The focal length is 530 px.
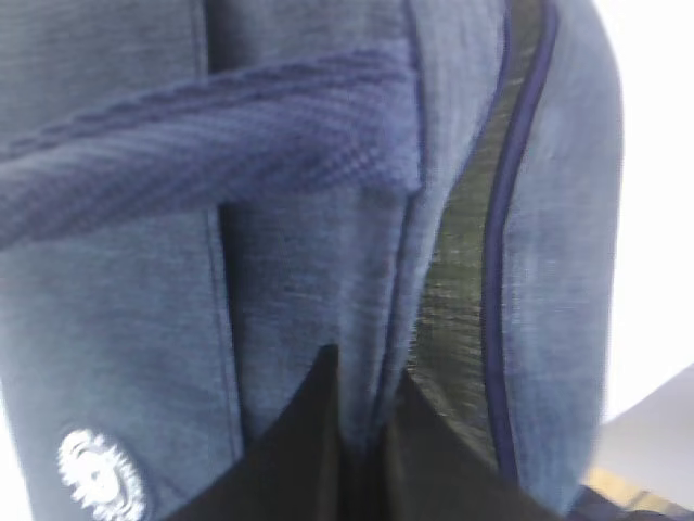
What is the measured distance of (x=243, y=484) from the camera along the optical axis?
2.70 inches

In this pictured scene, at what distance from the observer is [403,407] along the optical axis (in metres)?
0.089

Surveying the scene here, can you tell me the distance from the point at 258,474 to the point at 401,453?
0.066 feet

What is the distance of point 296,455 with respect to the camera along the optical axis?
0.076 meters

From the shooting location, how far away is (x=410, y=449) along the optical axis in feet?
0.252

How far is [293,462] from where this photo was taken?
74 mm

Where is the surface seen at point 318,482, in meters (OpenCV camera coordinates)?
(-0.004, 0.031, 0.069)

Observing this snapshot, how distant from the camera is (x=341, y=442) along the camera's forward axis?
8.1 centimetres

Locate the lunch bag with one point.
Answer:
(292,217)

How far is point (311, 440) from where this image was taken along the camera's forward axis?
8.0 centimetres

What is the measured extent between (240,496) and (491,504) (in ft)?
0.099

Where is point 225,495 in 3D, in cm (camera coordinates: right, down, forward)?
(-1.5, 3.1, 6.6)

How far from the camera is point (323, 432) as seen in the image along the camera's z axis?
0.268 feet
